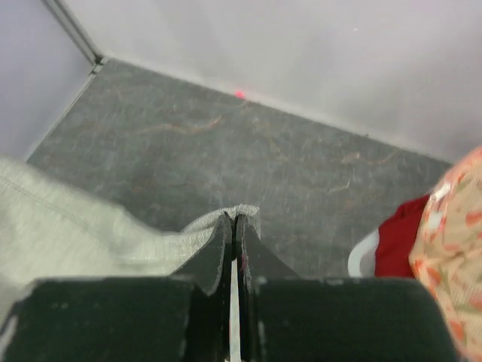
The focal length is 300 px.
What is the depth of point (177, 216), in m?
0.53
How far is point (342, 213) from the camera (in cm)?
49.6
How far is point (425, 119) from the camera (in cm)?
47.1
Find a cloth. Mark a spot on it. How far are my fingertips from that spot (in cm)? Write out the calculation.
Where the fingertips would meet: pixel (235, 222), depth ≈ 14.9 cm
Cloth: pixel (397, 231), depth ≈ 36.0 cm
Forward = object depth − fingertip depth = 36.0 − 14.9 = 21.1 cm
Right of the fingertips ≈ 19.6 cm
Down from the fingertips ≈ 4.1 cm
Straight-line distance = √(forward² + right² + down²) = √(21.1² + 19.6² + 4.1²) = 29.1 cm
